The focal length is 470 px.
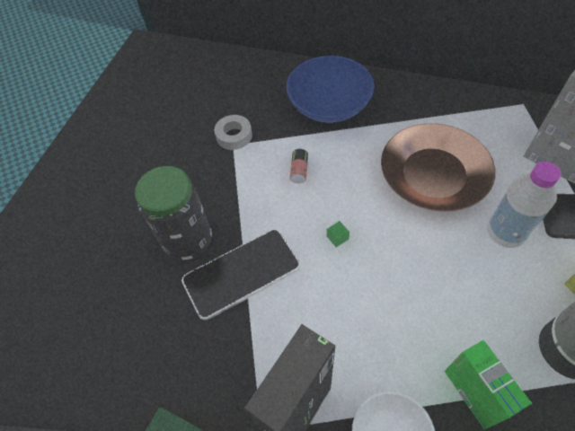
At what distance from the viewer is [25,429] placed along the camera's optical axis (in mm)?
554

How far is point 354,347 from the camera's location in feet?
1.96

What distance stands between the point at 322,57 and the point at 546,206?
449mm

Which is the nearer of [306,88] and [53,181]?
[53,181]

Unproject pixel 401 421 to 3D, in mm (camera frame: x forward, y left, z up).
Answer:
(543, -132, -240)

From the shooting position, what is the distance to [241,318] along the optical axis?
0.63 m

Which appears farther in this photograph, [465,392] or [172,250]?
[172,250]

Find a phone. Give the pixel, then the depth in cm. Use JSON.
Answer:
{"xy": [240, 274], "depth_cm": 65.0}

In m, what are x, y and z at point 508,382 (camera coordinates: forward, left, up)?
(0.483, -0.229, -0.173)

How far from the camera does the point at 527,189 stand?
0.57 meters

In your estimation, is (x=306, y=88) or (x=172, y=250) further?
(x=306, y=88)

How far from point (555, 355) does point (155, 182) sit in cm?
52.4

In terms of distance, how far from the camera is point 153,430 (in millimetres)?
529

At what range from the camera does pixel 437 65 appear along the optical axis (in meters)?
0.93

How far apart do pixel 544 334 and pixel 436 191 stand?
0.24 meters

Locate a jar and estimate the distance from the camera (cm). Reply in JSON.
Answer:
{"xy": [173, 212], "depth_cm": 57.5}

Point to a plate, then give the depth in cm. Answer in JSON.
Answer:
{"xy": [437, 167], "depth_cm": 73.3}

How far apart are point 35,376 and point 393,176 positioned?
0.57 metres

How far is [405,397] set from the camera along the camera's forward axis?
538mm

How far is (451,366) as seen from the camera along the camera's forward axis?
0.55 metres

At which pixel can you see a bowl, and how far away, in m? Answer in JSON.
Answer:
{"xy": [330, 88], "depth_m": 0.841}
